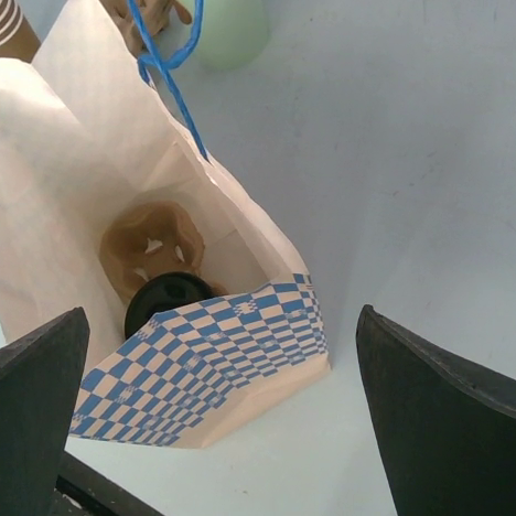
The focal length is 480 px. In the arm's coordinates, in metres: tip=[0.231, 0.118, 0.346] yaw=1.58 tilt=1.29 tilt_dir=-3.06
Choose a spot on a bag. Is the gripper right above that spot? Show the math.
Bag: at (74, 149)
Where the gripper would land: (312, 413)
Offset right in the image ≈ -0.174 m
Offset up in the image ≈ 0.210 m
Image right, in the arm's axes = (cos(yaw), sin(yaw)) = (cos(1.58), sin(1.58)) = (-0.009, 1.000)
Image up, in the arm's axes = (-sin(yaw), cos(yaw)) = (-1.000, -0.009)
Move = offset right × image right + offset up × image up = -0.174 × (-0.009, 1.000) + 0.210 × (-1.000, -0.009) = (-0.208, -0.176) m
Target = tip + move = (0.231, 0.118) + (-0.208, -0.176) = (0.023, -0.058) m
Distance to move = √((-0.208)² + (-0.176)²) = 0.272 m
Lined up (within 0.02 m)? 0.272 ≥ 0.02, so no
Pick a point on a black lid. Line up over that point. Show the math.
Black lid: at (174, 289)
Where the gripper would land: (312, 413)
Offset right in the image ≈ -0.103 m
Offset up in the image ≈ 0.098 m
Image right, in the arm's axes = (cos(yaw), sin(yaw)) = (cos(1.58), sin(1.58)) = (-0.009, 1.000)
Image up, in the arm's axes = (-sin(yaw), cos(yaw)) = (-1.000, -0.009)
Move = offset right × image right + offset up × image up = -0.103 × (-0.009, 1.000) + 0.098 × (-1.000, -0.009) = (-0.097, -0.104) m
Target = tip + move = (0.231, 0.118) + (-0.097, -0.104) = (0.134, 0.014) m
Distance to move = √((-0.097)² + (-0.104)²) = 0.142 m
Lined up before moving (within 0.02 m)? 0.142 ≥ 0.02, so no
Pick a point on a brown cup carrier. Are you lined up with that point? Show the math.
Brown cup carrier: at (151, 239)
Where the gripper would land: (312, 413)
Offset right in the image ≈ -0.169 m
Offset up in the image ≈ 0.198 m
Image right, in the arm's axes = (cos(yaw), sin(yaw)) = (cos(1.58), sin(1.58)) = (-0.009, 1.000)
Image up, in the arm's axes = (-sin(yaw), cos(yaw)) = (-1.000, -0.009)
Move = offset right × image right + offset up × image up = -0.169 × (-0.009, 1.000) + 0.198 × (-1.000, -0.009) = (-0.196, -0.171) m
Target = tip + move = (0.231, 0.118) + (-0.196, -0.171) = (0.035, -0.053) m
Distance to move = √((-0.196)² + (-0.171)²) = 0.260 m
Lined up (within 0.02 m)? 0.260 ≥ 0.02, so no
